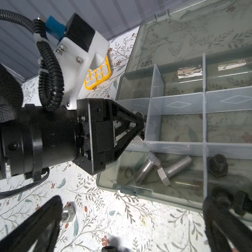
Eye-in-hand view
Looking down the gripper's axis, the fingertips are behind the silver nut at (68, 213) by 3.9 in.
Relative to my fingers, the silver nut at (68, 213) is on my left.
